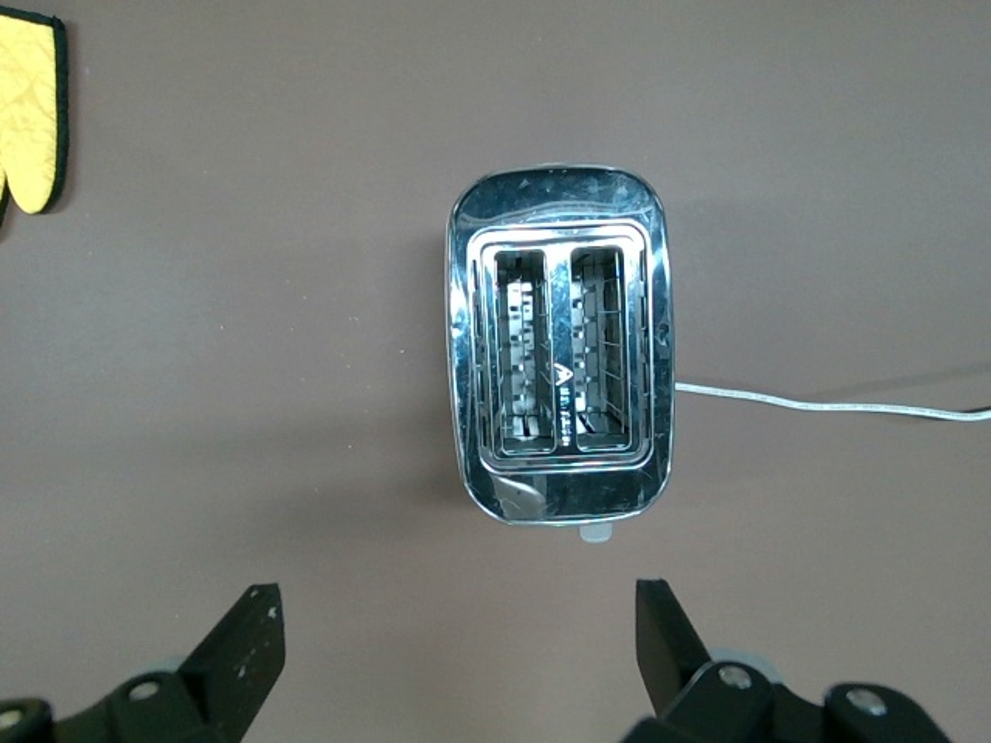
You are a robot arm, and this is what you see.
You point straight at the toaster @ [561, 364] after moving 5.6cm right and 3.7cm up.
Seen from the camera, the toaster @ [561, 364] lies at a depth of 41.1cm.
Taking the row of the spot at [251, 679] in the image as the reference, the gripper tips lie above it.
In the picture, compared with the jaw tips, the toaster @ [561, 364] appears higher.
